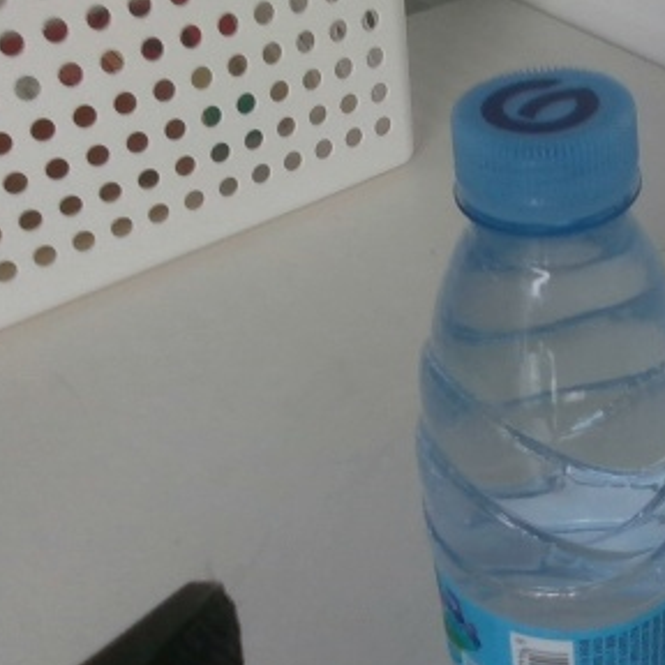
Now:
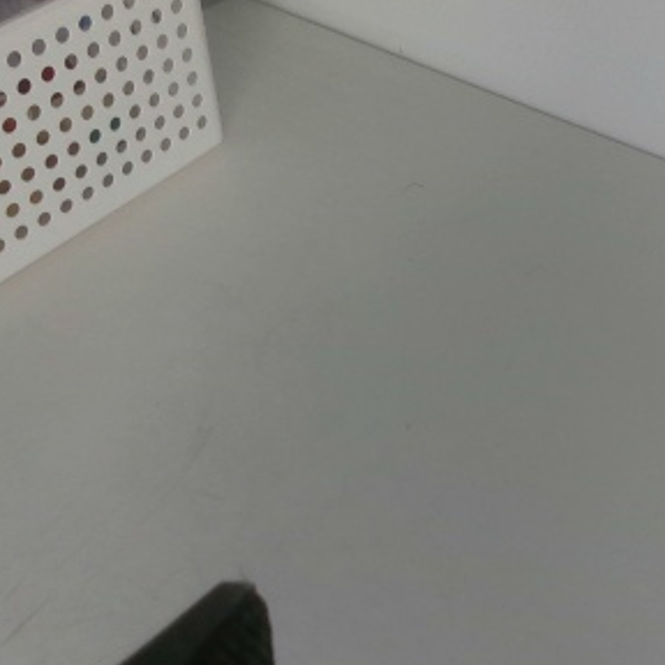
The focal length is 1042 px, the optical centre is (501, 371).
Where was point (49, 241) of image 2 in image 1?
[128, 261]
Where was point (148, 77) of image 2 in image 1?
[306, 43]
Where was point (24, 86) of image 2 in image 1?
[99, 21]
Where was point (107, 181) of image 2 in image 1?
[226, 187]
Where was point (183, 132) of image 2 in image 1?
[352, 136]
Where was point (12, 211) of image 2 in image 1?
[70, 206]
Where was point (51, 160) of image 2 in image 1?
[138, 140]
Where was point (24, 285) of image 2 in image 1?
[80, 316]
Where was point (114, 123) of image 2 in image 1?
[244, 102]
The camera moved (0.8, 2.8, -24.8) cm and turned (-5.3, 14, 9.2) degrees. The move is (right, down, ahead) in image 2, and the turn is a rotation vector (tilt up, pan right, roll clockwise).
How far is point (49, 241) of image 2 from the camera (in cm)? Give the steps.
Same point in image 1: (128, 261)
Lens distortion: small
Without the rotation = (128, 261) rotated by (5.3, -14, -9.2) degrees = (-224, 234)
Disparity in x = -224 − 49 = -273 px
Pixels from centre = -224 − 501 = -725 px
Depth = (focal length × move right − pixels from centre × move ahead) / disparity = (1042 × 0.8 − (-725) × (-24.8)) / (-273) = (833.6 − 17980) / (-273) = -17146.4 / (-273) = 62.8 cm
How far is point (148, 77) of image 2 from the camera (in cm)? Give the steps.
Same point in image 1: (306, 43)
Lens distortion: small
Without the rotation = (306, 43) rotated by (5.3, -14, -9.2) degrees = (-55, -39)
Disparity in x = -55 − 148 = -203 px
Pixels from centre = -55 − 501 = -556 px
Depth = (focal length × move right − pixels from centre × move ahead) / disparity = (1042 × 0.8 − (-556) × (-24.8)) / (-203) = (833.6 − 13788.8) / (-203) = -12955.2 / (-203) = 63.8 cm
